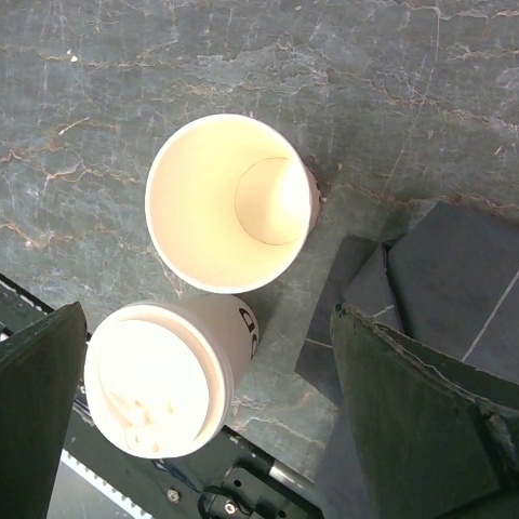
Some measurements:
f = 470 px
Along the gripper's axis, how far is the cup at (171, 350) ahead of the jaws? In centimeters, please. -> Looks like 3.7 cm.
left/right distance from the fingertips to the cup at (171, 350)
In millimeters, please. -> About 20 mm to the left.
